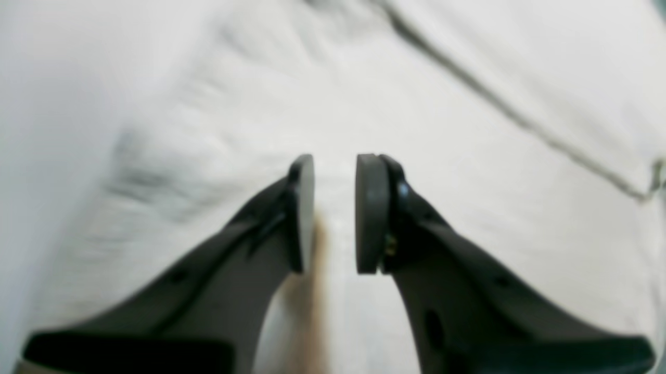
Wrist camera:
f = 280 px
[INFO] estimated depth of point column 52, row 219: 12cm.
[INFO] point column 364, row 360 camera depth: 17cm.
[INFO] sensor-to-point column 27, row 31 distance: 13cm.
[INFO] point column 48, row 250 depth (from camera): 12cm.
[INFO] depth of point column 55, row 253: 12cm.
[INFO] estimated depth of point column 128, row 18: 14cm.
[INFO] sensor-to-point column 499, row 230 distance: 21cm.
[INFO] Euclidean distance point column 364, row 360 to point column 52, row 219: 17cm.
